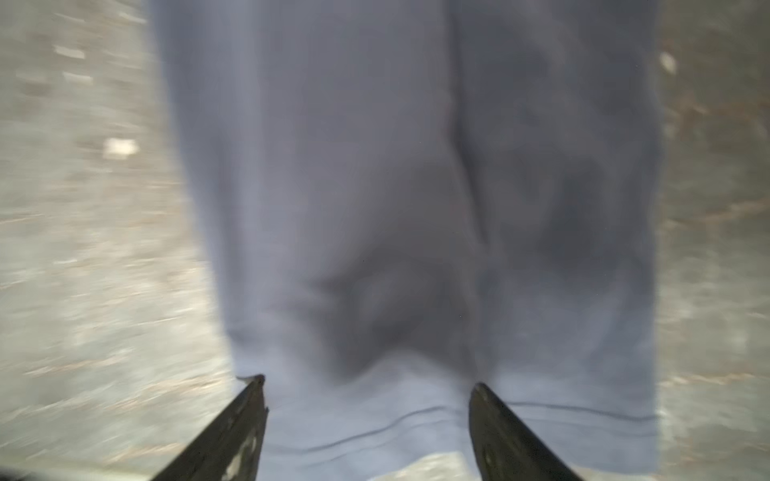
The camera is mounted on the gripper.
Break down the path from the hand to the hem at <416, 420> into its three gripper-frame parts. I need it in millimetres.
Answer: Right: 26 millimetres; down: 57 millimetres; forward: 26 millimetres.
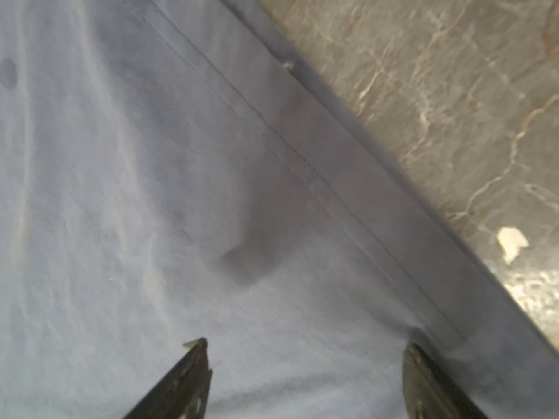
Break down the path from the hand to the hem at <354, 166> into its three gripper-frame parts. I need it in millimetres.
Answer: Right: 17 millimetres; up: 59 millimetres; forward: 24 millimetres.
